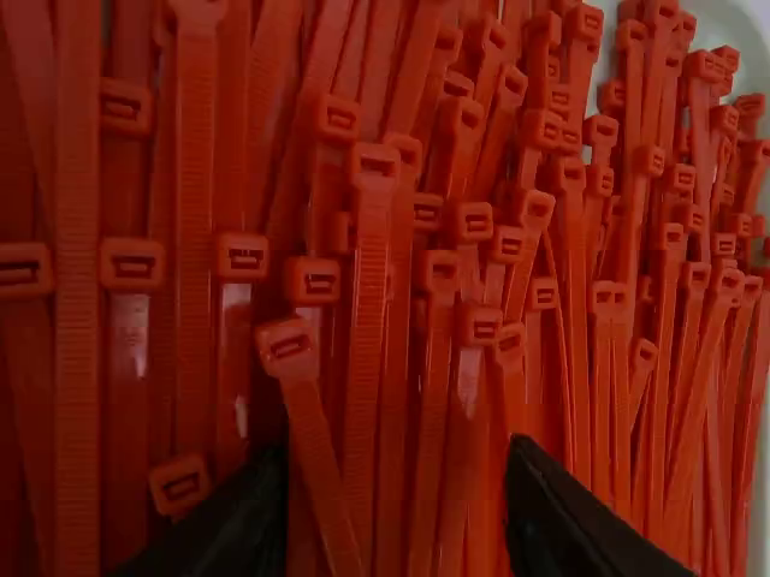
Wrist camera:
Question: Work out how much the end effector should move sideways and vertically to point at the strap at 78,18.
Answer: left: 0.05 m / up: 0.08 m

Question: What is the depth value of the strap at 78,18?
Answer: 0.07 m

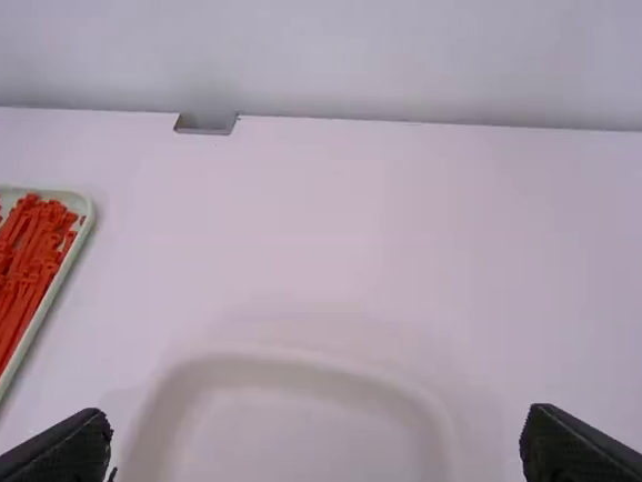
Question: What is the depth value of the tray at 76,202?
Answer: 0.40 m

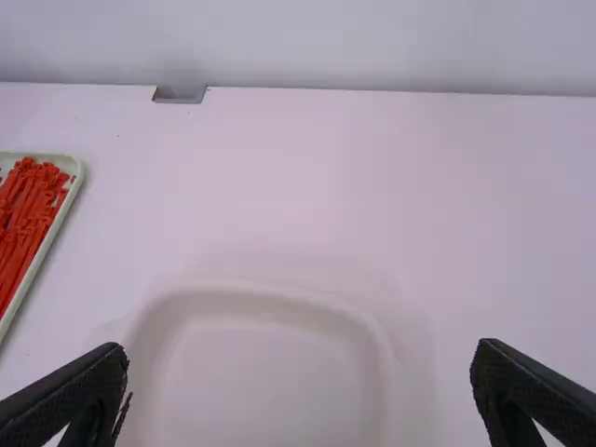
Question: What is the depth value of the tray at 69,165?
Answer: 0.39 m

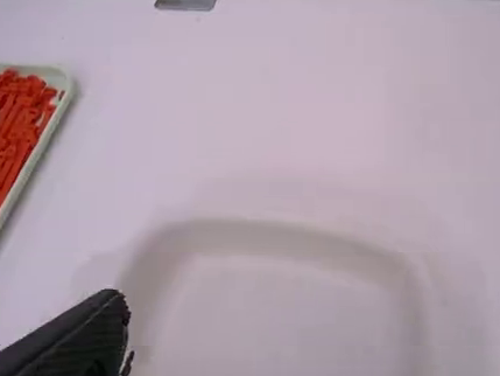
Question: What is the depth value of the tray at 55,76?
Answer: 0.42 m

